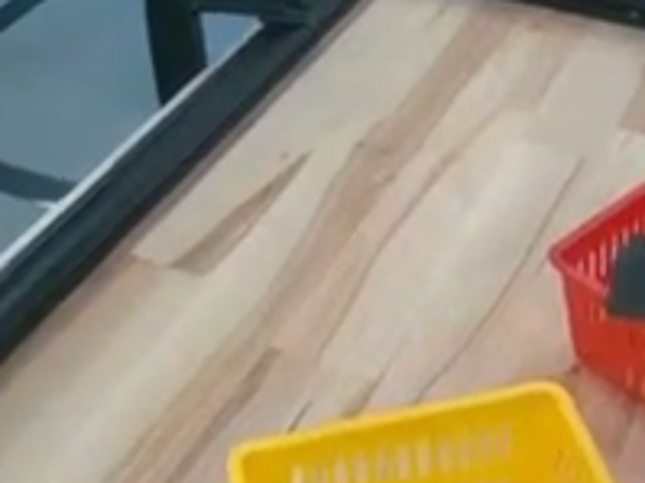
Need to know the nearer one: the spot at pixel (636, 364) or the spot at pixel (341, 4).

The spot at pixel (636, 364)

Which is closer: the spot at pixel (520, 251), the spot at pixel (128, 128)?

The spot at pixel (520, 251)

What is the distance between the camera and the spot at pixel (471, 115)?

56.9 centimeters

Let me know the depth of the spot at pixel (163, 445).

40.8 centimeters

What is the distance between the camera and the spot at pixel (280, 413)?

41.6 centimeters

